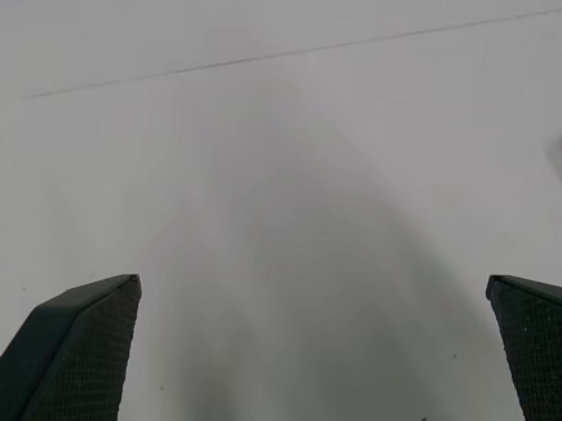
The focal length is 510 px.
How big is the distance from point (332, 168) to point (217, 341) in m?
0.089

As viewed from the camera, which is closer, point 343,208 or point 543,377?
point 543,377

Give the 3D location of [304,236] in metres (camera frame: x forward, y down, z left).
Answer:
(0.198, 0.010, -0.009)

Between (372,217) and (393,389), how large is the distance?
70 millimetres

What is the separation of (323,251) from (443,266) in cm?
4.4

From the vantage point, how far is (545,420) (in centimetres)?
8.0

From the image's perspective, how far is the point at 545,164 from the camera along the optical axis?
0.219m

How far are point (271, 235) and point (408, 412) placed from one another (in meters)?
0.082

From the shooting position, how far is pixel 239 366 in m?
0.167

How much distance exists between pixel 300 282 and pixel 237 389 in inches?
1.77

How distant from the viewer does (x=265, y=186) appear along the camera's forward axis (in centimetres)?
21.5

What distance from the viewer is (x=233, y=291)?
0.184m

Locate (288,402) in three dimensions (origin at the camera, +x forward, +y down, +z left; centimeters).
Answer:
(15.8, 6.1, -0.2)

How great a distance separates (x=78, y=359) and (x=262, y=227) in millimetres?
135

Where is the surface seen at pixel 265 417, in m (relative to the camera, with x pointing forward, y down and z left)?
(0.155, 0.065, 0.005)

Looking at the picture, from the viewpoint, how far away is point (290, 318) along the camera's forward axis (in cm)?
17.6

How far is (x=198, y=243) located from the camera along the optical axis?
19.8 cm

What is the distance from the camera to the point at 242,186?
21.6cm

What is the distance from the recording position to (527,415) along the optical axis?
3.40 inches
